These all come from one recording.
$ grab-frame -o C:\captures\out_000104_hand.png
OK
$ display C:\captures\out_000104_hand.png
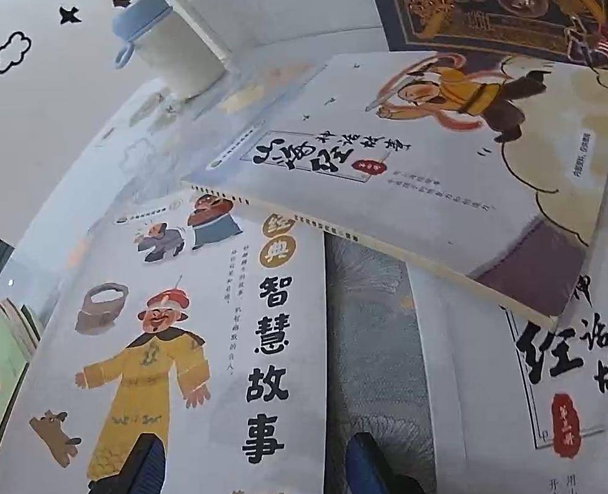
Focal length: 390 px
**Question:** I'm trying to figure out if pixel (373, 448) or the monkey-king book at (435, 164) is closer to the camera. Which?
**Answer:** Pixel (373, 448).

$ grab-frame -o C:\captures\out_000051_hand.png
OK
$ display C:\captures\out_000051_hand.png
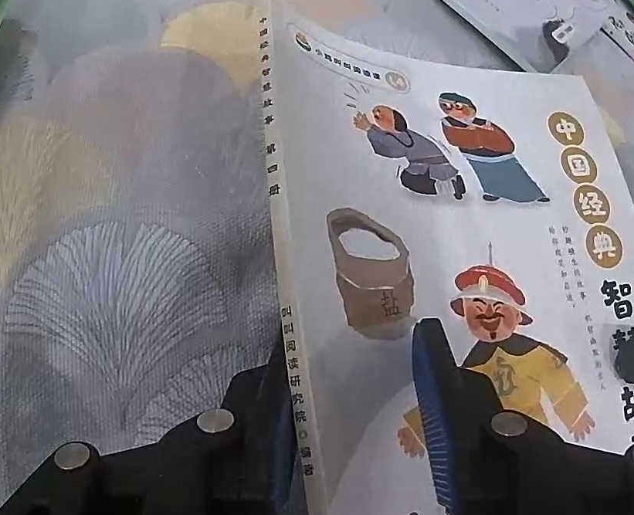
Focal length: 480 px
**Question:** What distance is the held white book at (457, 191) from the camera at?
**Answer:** 0.162 metres.

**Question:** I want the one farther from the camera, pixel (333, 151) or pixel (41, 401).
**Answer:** Pixel (333, 151).

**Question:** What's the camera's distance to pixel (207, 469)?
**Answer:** 0.075 metres.

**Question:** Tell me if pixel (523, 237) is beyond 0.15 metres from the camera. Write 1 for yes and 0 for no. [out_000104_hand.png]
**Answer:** 0

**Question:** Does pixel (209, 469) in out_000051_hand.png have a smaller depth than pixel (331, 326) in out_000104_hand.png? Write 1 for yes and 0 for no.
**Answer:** 1

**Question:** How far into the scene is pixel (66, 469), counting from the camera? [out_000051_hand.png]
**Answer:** 0.070 metres.

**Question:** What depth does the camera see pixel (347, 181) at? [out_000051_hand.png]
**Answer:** 0.148 metres.

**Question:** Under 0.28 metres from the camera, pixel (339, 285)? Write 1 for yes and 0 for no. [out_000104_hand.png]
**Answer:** 1

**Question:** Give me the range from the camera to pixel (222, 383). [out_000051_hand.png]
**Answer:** 0.114 metres.

